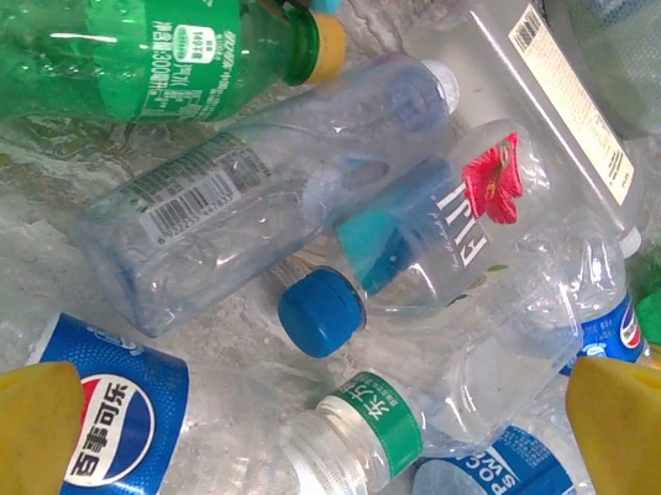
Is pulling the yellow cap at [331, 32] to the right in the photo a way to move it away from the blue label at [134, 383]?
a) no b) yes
b

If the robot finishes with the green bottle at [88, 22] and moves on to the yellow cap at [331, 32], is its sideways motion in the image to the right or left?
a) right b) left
a

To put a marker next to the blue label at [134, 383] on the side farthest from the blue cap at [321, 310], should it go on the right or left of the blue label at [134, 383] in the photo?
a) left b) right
a

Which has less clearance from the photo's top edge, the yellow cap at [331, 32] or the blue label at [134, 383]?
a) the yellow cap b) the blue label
a

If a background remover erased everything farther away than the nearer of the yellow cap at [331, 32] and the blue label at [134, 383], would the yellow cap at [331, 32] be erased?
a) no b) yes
b

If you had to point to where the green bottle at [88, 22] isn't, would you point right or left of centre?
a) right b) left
a

